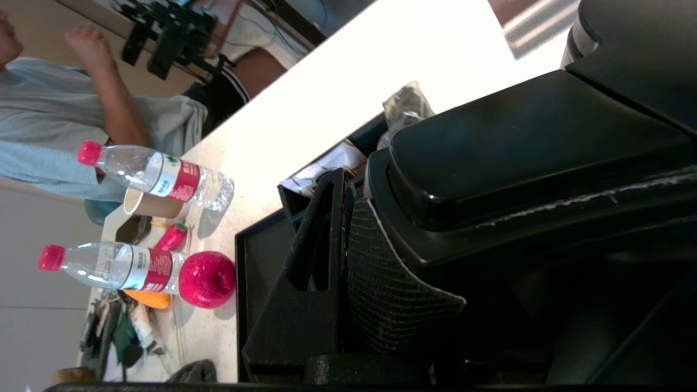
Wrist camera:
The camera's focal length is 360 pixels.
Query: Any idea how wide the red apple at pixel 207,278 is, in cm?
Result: 7.4
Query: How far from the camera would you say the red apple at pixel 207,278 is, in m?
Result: 0.468
